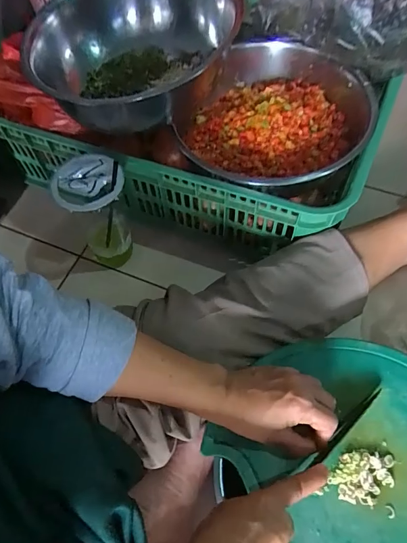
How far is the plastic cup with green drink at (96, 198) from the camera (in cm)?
52.4
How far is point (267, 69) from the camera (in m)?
0.45
